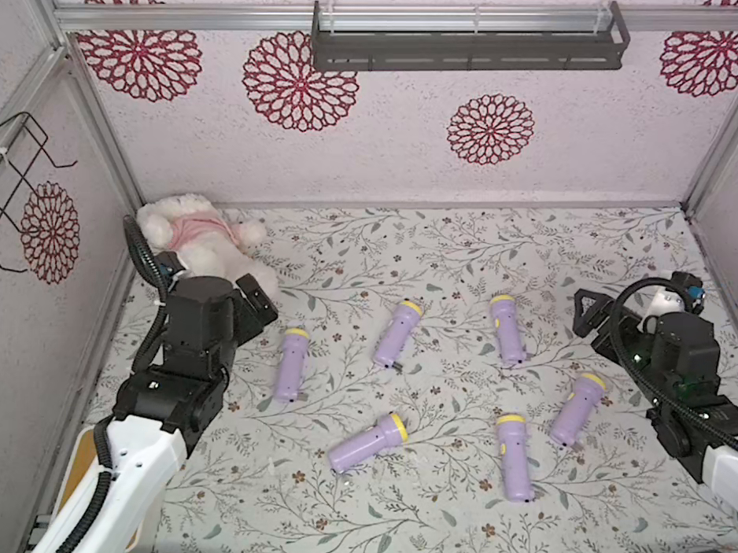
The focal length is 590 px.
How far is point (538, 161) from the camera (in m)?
1.203
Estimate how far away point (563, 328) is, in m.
1.045
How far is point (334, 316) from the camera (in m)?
1.062
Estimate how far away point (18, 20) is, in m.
0.886
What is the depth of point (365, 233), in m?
1.194
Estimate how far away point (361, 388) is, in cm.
97.4
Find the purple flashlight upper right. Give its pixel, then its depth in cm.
(503, 309), 102.6 cm
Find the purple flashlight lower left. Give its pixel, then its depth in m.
(394, 431), 0.885 m
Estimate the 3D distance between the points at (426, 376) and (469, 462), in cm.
15.8
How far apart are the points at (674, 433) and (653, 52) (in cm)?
69.8
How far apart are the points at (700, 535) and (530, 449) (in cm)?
25.5
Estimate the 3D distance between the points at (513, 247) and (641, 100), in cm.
36.1
